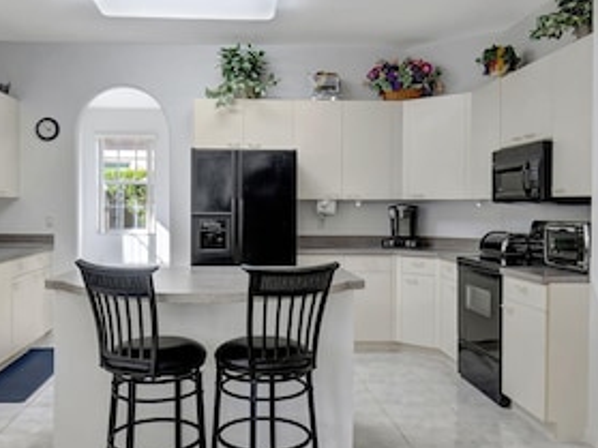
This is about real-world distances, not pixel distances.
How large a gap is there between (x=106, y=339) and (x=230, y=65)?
3.24m

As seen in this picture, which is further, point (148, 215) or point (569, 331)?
point (148, 215)

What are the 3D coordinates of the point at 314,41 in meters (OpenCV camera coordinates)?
(0.12, -1.65, 5.50)

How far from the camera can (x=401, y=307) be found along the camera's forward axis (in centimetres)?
525

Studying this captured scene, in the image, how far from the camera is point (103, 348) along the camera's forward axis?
2.53 m

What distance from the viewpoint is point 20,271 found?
15.4 feet

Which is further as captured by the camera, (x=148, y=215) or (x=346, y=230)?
(x=148, y=215)

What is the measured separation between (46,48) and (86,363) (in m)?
3.67

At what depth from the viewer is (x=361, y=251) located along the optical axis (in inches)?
214

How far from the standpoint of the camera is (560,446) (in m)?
3.31

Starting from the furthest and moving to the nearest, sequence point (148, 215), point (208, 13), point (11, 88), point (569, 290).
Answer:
point (148, 215)
point (11, 88)
point (208, 13)
point (569, 290)

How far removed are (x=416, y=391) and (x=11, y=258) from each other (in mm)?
3111

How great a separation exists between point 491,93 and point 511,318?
1.77 metres

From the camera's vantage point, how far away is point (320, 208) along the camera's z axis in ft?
18.3

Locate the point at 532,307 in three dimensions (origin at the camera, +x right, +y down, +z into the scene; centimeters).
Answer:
(129, 46, 350)

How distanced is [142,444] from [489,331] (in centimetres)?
229

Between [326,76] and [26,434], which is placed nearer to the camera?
[26,434]

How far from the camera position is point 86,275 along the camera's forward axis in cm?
243

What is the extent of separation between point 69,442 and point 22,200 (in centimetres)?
323

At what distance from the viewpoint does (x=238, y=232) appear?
16.5ft

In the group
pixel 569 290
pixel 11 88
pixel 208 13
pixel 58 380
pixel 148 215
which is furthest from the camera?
pixel 148 215

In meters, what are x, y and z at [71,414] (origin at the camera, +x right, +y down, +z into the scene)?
(-1.09, 0.90, 2.86)

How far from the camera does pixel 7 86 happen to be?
17.5ft
